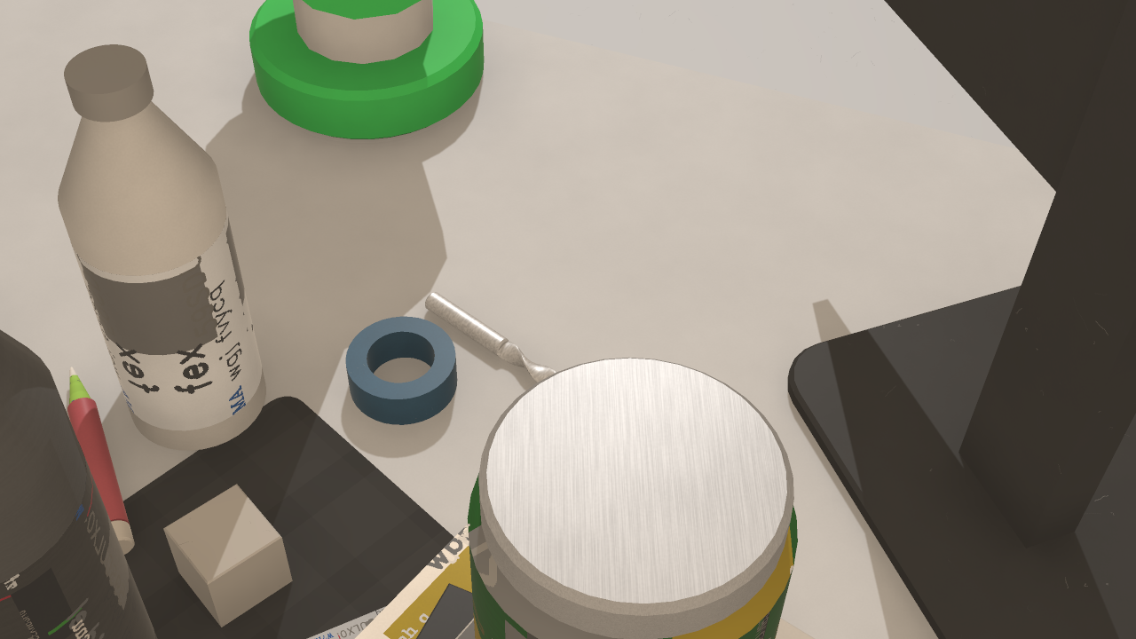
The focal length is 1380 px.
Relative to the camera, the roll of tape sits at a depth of 25.1 inches.
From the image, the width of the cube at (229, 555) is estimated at 1.7 inches.
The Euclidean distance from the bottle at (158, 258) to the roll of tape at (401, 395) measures 5.4 inches.
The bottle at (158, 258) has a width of 2.4 inches.
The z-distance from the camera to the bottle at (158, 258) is 21.5 inches.
